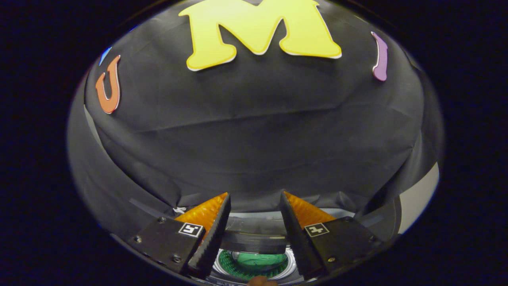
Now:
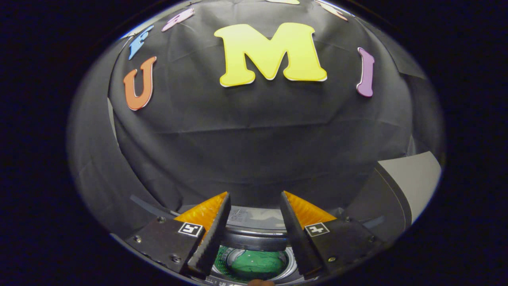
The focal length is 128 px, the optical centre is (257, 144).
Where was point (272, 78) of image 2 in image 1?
[263, 51]
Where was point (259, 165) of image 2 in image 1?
[253, 157]
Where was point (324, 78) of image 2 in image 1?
[338, 54]
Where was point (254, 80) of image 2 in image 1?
[236, 57]
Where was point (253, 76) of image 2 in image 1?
[233, 51]
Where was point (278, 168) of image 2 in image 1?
[276, 160]
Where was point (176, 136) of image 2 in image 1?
[155, 134]
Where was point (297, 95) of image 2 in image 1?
[299, 73]
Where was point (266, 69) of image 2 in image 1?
[252, 41]
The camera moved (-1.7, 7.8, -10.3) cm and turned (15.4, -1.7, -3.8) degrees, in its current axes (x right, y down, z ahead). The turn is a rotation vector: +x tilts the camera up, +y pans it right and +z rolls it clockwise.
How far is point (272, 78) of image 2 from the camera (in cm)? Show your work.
Match in image 1: (263, 51)
Lens distortion: too large to triangulate
Depth by eye ≈ 35.6 cm
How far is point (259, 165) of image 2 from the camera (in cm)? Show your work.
Match in image 1: (253, 157)
Lens distortion: small
Corrected for the turn = (253, 157) rotated by (-15.4, 1.7, 3.8) degrees = (255, 193)
Parallax in y = 193 − 165 = 28 px
Pixels from centre = 193 − 144 = 49 px
Depth = (focal length × move down − pixels from centre × move ahead) / parallax = (128 × 7.8 − 49 × (-10.3)) / 28 = (998.4 − (-504.7)) / 28 = 1503.1 / 28 = 53.7 cm
